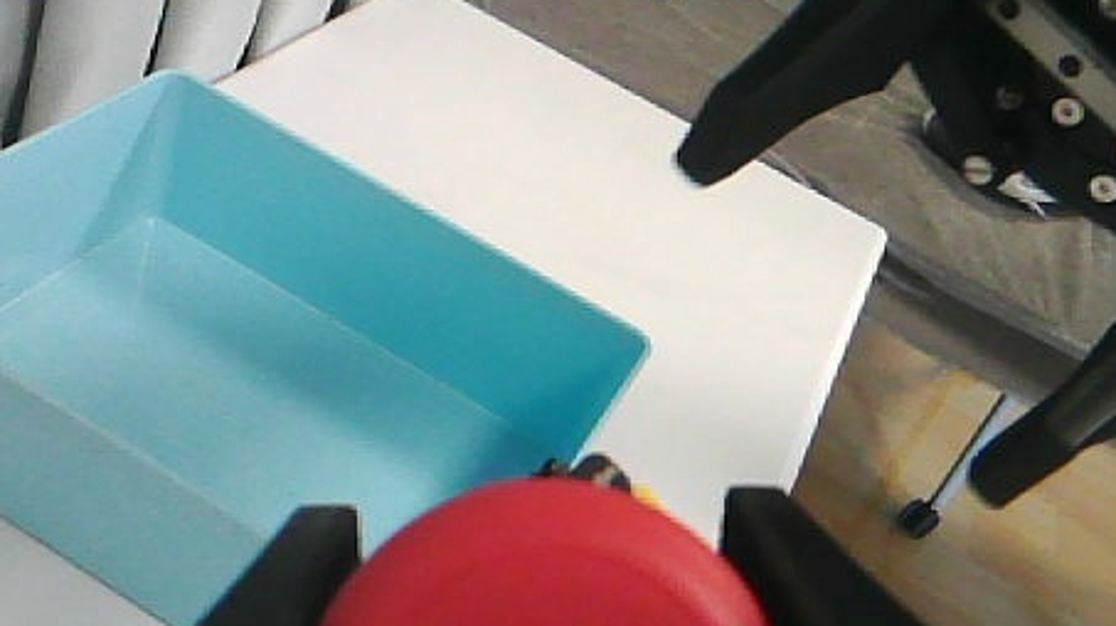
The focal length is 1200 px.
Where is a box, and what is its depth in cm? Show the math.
Position in the image: (158, 331)
Opposite edges: (83, 565), (319, 152)
Apparent size = √((319 − 83)² + (565 − 152)²) = 476 px
Physical size ≈ 24.9 cm
Distance from the camera = focal length × physical size ÷ apparent size = 1200 × 24.9 ÷ 476 = 62.8 cm
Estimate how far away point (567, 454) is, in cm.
68.8
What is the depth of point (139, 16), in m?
0.703
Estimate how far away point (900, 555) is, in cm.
175.9
